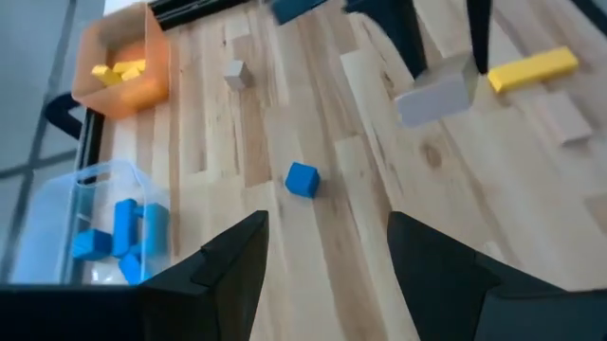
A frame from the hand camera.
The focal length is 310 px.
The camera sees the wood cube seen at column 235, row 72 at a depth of 457 mm.
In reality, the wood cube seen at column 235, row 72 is 39 mm wide.
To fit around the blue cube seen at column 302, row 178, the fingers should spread 39 mm.
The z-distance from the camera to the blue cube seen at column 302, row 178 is 361 mm.
